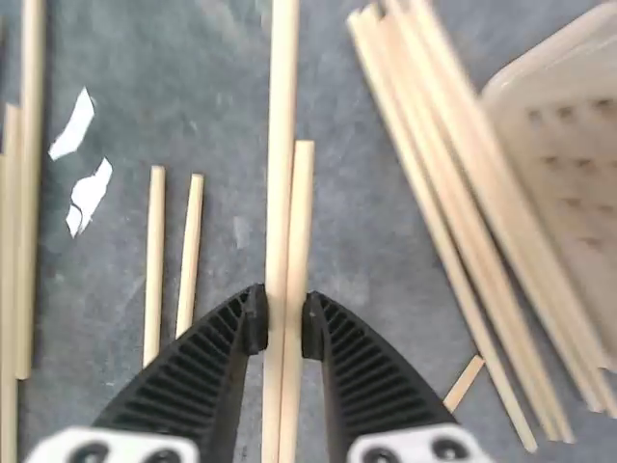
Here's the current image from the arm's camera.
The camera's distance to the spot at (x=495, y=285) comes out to eighteen centimetres.
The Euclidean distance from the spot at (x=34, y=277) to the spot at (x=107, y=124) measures seven centimetres.
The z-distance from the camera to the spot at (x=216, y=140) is seventeen centimetres.
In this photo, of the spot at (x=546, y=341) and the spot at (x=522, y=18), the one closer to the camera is the spot at (x=522, y=18).
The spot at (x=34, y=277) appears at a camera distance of seventeen centimetres.
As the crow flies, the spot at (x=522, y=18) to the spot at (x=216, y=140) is twelve centimetres.
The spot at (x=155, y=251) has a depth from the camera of seventeen centimetres.
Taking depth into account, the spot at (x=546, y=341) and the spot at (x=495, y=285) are four centimetres apart.
